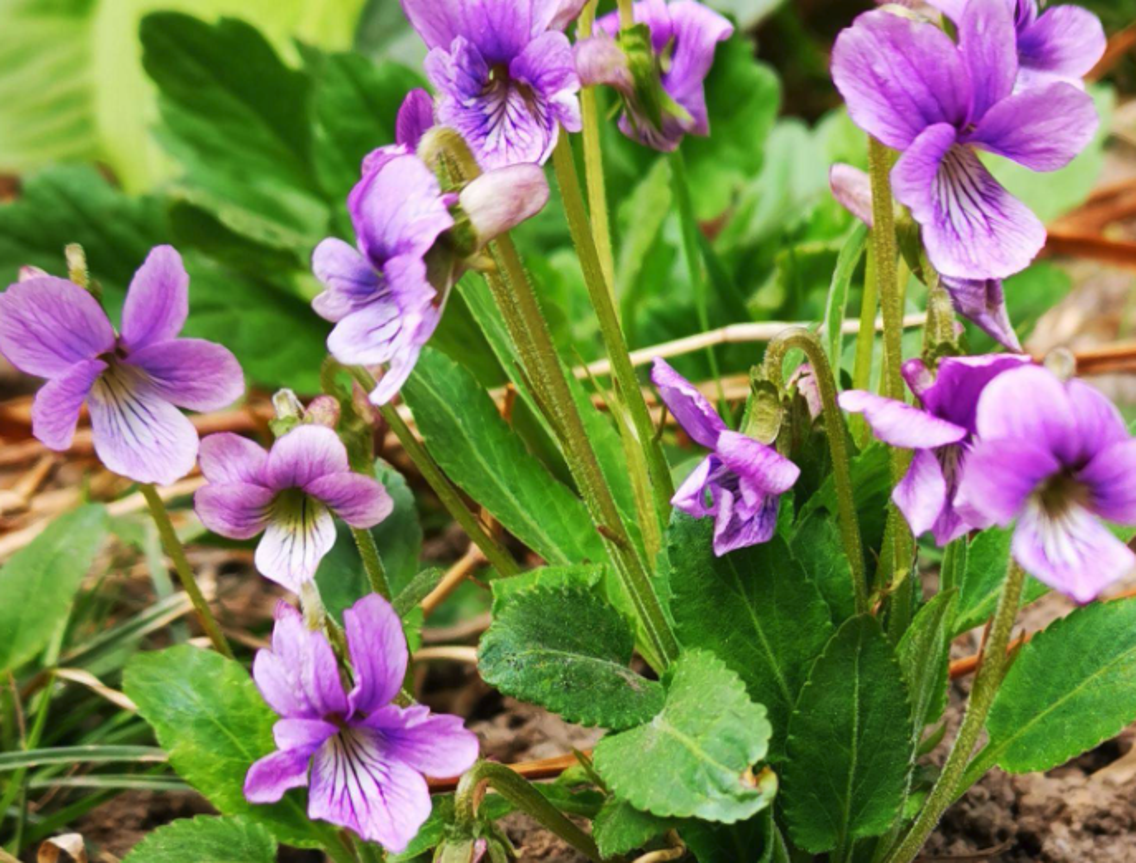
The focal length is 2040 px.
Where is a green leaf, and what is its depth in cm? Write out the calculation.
Pixel: (749, 615)
Edge pixels: (677, 513), (799, 691)
Size in pixels = sqrt((799 - 677)^2 + (691 - 513)^2) = 216 px
Physical size: about 1.8 cm
Depth = focal length * physical size / size in pixels = 2040 * 1.8 / 216 = 17.0 cm
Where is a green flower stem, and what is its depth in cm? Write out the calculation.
Pixel: (893, 366)
Edge pixels: (873, 138), (903, 629)
Size in pixels = sqrt((903 - 873)^2 + (629 - 138)^2) = 492 px
Physical size: about 3.9 cm
Depth = focal length * physical size / size in pixels = 2040 * 3.9 / 492 = 16.2 cm
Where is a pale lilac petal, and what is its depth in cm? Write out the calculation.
Pixel: (964, 210)
Edge pixels: (908, 147), (1017, 271)
Size in pixels = sqrt((1017 - 908)^2 + (271 - 147)^2) = 165 px
Physical size: about 1.2 cm
Depth = focal length * physical size / size in pixels = 2040 * 1.2 / 165 = 14.8 cm
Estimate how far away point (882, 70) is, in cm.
14.3
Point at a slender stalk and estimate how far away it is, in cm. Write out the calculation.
Pixel: (835, 443)
Edge pixels: (796, 328), (868, 609)
Size in pixels = sqrt((868 - 796)^2 + (609 - 328)^2) = 290 px
Physical size: about 2.3 cm
Depth = focal length * physical size / size in pixels = 2040 * 2.3 / 290 = 16.2 cm
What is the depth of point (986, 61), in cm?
14.4
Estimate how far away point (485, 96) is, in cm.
15.8
